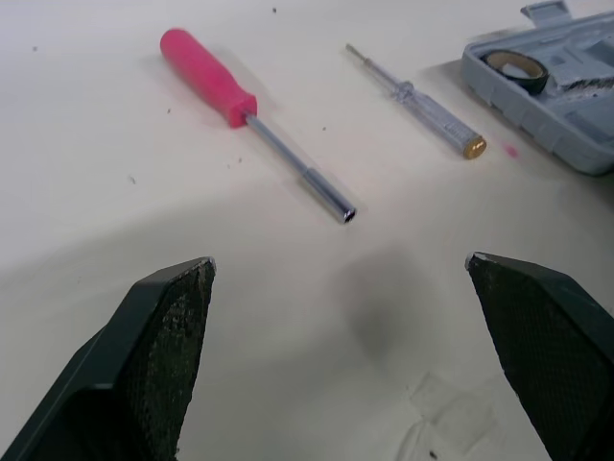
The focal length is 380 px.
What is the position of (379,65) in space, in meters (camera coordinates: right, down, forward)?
(0.041, -0.094, 0.216)

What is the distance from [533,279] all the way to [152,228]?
123 mm

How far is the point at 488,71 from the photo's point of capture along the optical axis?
0.206 m

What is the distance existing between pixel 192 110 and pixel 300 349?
0.415ft

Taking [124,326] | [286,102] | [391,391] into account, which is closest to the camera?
[124,326]

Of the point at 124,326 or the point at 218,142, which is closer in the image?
the point at 124,326

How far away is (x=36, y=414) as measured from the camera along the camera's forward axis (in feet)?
0.182

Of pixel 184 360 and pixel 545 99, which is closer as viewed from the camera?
pixel 184 360

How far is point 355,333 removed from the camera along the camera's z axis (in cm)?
12.5

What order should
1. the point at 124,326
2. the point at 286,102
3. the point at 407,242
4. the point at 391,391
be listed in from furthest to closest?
the point at 286,102 > the point at 407,242 > the point at 391,391 > the point at 124,326

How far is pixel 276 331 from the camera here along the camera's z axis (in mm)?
122

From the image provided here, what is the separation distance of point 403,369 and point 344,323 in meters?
0.023

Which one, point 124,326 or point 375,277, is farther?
point 375,277

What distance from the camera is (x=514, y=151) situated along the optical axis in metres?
0.189

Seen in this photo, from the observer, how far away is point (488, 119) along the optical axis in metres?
0.203

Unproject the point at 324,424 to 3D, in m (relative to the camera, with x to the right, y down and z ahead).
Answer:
(0.005, 0.056, 0.109)

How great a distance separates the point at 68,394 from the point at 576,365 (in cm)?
8.1

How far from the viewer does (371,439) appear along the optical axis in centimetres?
10.9

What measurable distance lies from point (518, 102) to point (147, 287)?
20.5 cm

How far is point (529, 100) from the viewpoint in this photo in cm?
19.5

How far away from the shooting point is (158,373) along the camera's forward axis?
66 millimetres

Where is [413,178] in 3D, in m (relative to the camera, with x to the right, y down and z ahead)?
(0.047, -0.024, 0.170)
